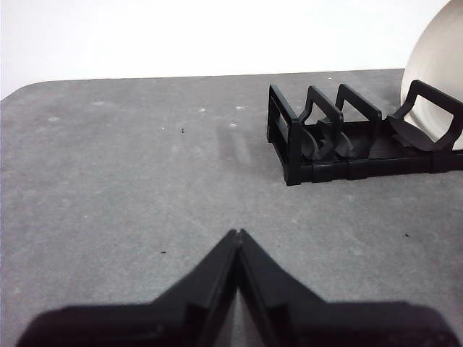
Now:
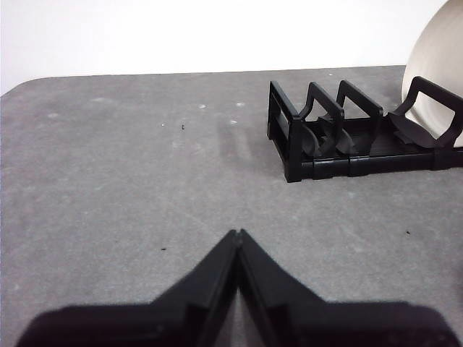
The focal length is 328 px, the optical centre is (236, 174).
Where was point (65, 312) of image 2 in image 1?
on the gripper
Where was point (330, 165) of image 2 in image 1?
[330, 169]
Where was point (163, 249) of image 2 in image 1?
[163, 253]
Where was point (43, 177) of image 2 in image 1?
[43, 181]
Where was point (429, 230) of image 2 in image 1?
[428, 233]
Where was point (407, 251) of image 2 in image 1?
[406, 254]
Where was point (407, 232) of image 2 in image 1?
[406, 235]
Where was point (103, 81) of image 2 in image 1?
[104, 85]
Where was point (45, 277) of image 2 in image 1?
[45, 280]
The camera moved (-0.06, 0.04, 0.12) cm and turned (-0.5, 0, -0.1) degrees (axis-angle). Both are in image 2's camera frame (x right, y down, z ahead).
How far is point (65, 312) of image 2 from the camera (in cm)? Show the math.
Same point in image 1: it moves with the camera, so can't triangulate
Depth ~ 5.6 cm
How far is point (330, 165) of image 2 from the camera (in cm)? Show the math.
Same point in image 1: (330, 169)
Lens distortion: small
Without the rotation = (330, 169) rotated by (0.5, 0, 0.1) degrees = (330, 166)
Disparity in y = 166 - 165 = 1 px, too small to triangulate
Depth ~ 36.3 cm
